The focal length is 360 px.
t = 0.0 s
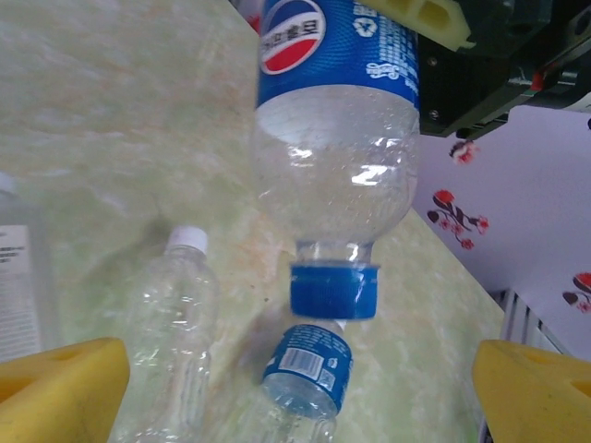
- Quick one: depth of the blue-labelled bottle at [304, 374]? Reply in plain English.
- Approximately 25.6 centimetres.
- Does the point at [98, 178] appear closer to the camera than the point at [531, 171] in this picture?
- yes
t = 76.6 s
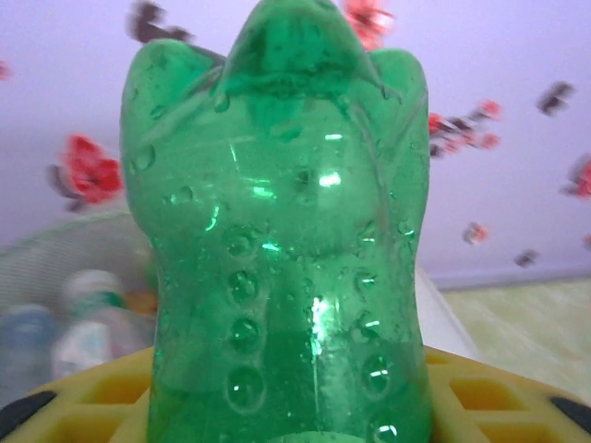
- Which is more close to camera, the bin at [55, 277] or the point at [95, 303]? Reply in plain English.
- The closer one is the point at [95, 303].
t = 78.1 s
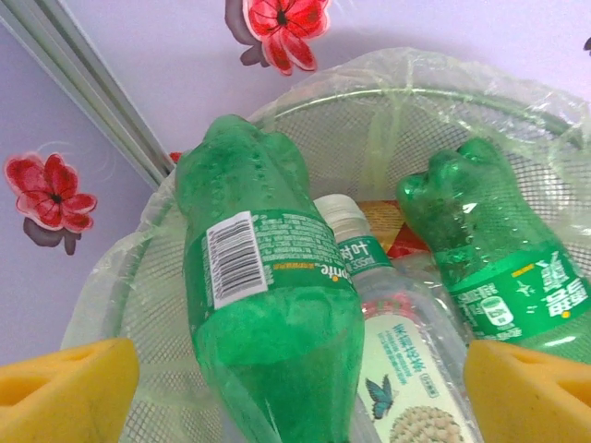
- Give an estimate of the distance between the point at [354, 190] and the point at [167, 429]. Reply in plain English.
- Roughly 18.9 centimetres.
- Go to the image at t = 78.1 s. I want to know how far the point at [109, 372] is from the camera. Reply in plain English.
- Close to 8.0 centimetres.
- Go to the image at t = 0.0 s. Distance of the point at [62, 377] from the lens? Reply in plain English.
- The depth is 7.0 centimetres.
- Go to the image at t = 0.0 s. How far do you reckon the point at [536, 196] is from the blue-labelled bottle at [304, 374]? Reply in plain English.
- The distance is about 48.0 centimetres.
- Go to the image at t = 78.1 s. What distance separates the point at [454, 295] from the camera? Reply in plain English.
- Close to 19.2 centimetres.
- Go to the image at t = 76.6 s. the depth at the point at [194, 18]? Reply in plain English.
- About 34.6 centimetres from the camera.
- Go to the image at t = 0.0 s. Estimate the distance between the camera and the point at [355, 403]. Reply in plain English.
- Estimated at 33.5 centimetres.
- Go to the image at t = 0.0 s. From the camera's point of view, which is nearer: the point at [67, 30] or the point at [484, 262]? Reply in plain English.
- The point at [67, 30].
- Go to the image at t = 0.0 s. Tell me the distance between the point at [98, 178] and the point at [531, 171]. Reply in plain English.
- 56.7 centimetres
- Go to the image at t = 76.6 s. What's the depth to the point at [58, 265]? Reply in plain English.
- I'd say 31.8 centimetres.
